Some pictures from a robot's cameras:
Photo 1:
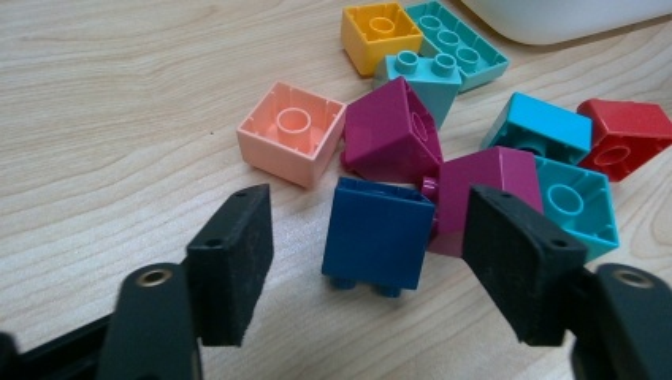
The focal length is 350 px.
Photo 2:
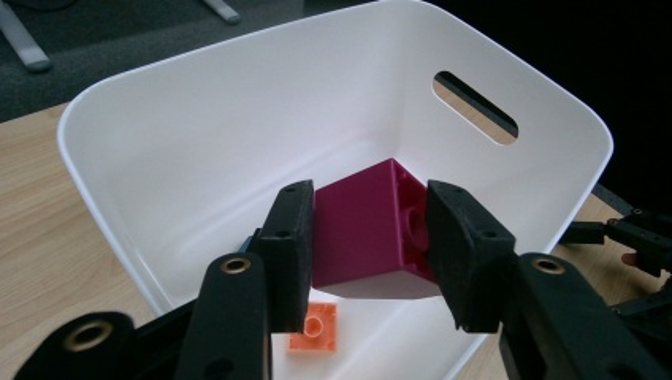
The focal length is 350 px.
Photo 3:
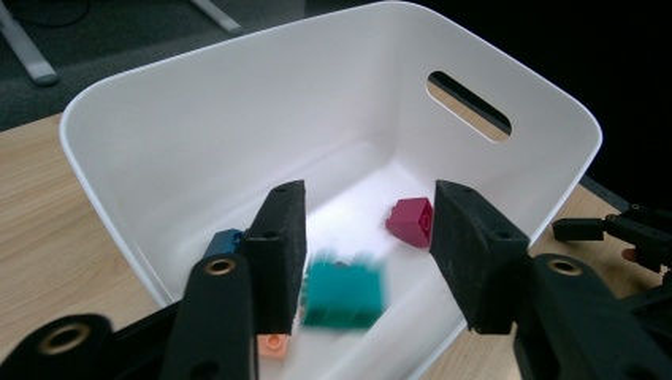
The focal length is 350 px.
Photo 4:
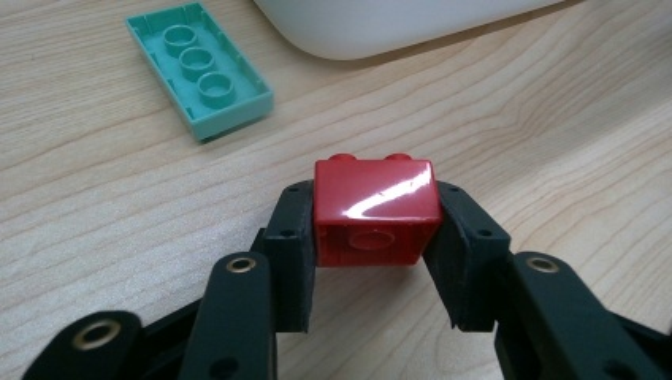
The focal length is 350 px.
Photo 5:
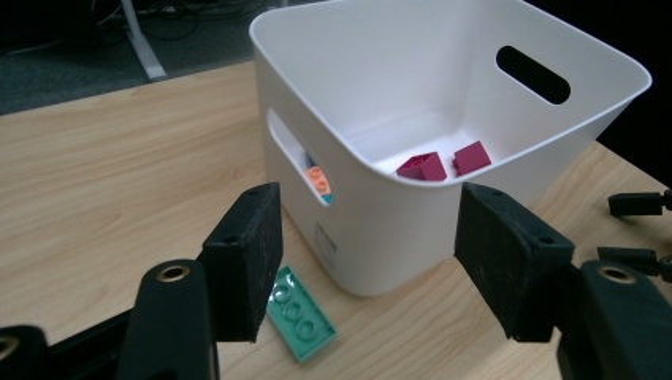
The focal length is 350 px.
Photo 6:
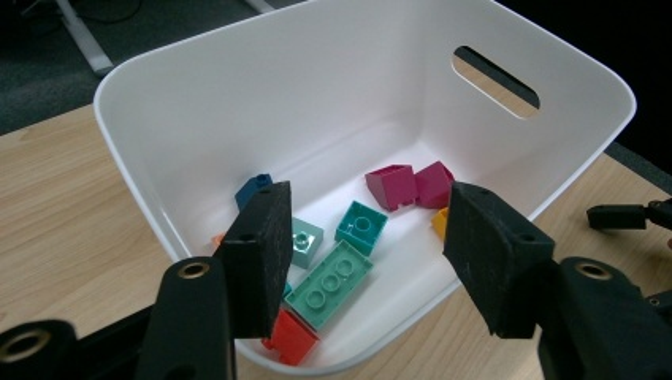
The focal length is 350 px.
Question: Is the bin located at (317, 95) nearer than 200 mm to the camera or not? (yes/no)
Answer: No

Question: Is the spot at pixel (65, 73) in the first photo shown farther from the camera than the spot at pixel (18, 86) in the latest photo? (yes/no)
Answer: No

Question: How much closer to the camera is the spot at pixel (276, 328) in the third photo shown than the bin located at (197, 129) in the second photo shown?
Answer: 127 mm

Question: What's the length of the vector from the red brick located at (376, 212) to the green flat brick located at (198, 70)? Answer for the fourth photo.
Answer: About 94 mm

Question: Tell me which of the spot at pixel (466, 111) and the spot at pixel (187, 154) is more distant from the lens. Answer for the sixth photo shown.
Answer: The spot at pixel (466, 111)

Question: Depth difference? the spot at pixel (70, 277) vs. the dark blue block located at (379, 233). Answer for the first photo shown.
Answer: About 22 mm

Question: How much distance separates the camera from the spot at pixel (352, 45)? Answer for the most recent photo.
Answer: About 268 mm

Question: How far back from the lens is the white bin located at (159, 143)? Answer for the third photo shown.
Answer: About 198 mm

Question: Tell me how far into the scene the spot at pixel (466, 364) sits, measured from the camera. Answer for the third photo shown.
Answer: About 257 mm

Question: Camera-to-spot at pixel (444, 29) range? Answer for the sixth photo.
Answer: About 278 mm

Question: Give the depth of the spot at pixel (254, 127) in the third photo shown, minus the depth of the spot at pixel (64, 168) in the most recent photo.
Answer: -54 mm

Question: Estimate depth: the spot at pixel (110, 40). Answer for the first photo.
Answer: About 181 mm

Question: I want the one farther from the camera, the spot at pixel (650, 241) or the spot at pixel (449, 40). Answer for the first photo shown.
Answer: The spot at pixel (449, 40)

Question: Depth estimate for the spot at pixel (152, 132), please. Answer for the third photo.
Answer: About 189 mm

